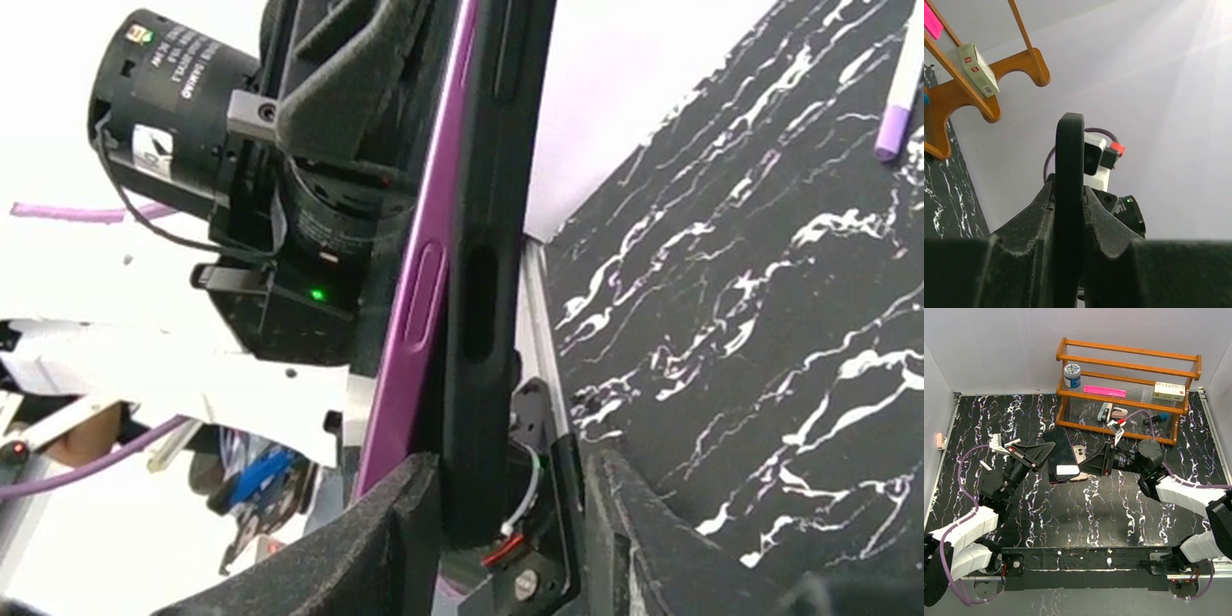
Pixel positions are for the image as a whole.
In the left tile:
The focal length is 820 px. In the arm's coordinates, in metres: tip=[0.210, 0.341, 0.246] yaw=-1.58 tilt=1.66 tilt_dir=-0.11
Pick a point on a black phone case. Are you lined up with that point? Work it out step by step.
Black phone case: at (506, 137)
Where the gripper would land, going straight down: (510, 465)
Error right in the picture ≈ 0.043 m
Error up in the picture ≈ 0.015 m
Picture right, in the arm's axes = (cos(yaw), sin(yaw)) = (cos(-1.58), sin(-1.58)) = (-0.009, -1.000)
Picture up, in the arm's axes = (-sin(yaw), cos(yaw)) = (1.000, -0.009)
Move = error right × picture right + error up × picture up = 0.043 × (-0.009, -1.000) + 0.015 × (1.000, -0.009) = (0.015, -0.043) m
New position = tip + move = (0.210, 0.341) + (0.015, -0.043) = (0.225, 0.298) m
Length of the move = √(0.015² + (-0.043)²) = 0.046 m
Lined up (within 0.02 m)? 0.046 ≥ 0.02, so no
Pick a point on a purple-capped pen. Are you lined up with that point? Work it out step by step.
Purple-capped pen: at (906, 70)
Where the gripper would land, going straight down: (510, 465)
Error right in the picture ≈ 0.094 m
Error up in the picture ≈ 0.351 m
Picture right, in the arm's axes = (cos(yaw), sin(yaw)) = (cos(-1.58), sin(-1.58)) = (-0.009, -1.000)
Picture up, in the arm's axes = (-sin(yaw), cos(yaw)) = (1.000, -0.009)
Move = error right × picture right + error up × picture up = 0.094 × (-0.009, -1.000) + 0.351 × (1.000, -0.009) = (0.350, -0.097) m
New position = tip + move = (0.210, 0.341) + (0.350, -0.097) = (0.560, 0.244) m
Length of the move = √(0.350² + (-0.097)²) = 0.363 m
Lined up (within 0.02 m)? 0.363 ≥ 0.02, so no
